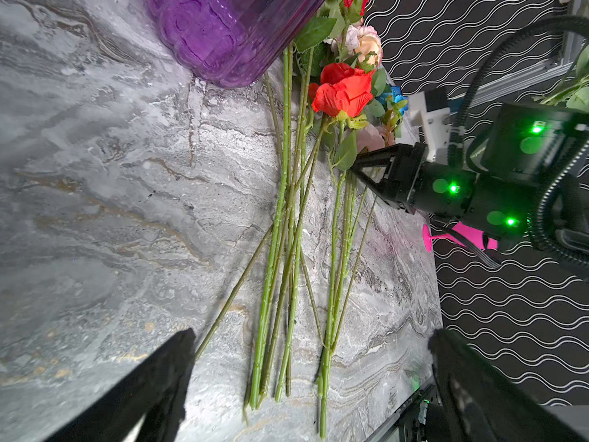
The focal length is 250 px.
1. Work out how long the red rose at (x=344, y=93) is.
7.2 cm
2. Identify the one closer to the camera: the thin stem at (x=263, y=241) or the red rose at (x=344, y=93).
the thin stem
